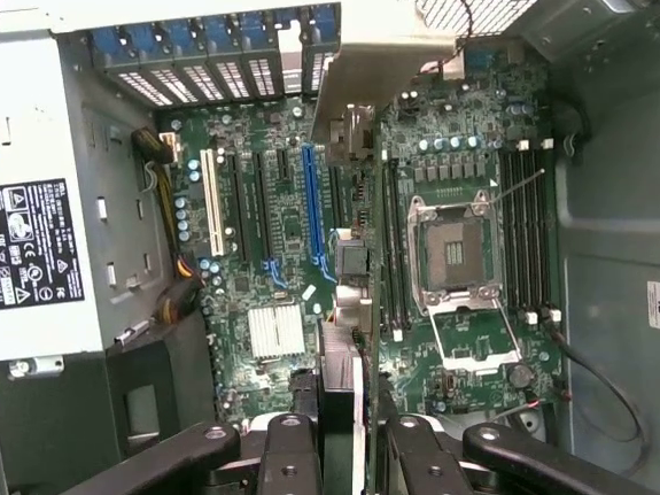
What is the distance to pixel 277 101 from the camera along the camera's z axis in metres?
0.374

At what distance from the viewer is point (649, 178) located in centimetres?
28.8

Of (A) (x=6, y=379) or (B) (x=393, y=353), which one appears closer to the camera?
(A) (x=6, y=379)

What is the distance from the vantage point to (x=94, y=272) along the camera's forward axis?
237mm

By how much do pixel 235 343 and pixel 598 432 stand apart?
11.96 inches

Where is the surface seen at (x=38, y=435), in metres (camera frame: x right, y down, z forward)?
(-0.160, 0.103, 0.238)

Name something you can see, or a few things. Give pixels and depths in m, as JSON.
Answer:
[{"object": "processor socket", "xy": [455, 244], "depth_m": 0.389}, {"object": "gpu", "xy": [342, 381], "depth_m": 0.123}]

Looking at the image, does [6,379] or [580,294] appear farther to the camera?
[580,294]

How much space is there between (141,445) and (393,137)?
29.0cm

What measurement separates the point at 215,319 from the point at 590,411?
1.052 ft

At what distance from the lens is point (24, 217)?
228 millimetres

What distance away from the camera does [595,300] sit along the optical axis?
0.353 m

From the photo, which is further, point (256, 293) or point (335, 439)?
point (256, 293)

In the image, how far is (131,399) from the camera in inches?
9.91

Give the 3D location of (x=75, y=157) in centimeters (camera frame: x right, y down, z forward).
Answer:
(-13.2, -4.7, 22.9)

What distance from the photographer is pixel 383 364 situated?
39.4cm

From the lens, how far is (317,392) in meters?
0.129

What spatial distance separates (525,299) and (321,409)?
32.1 cm
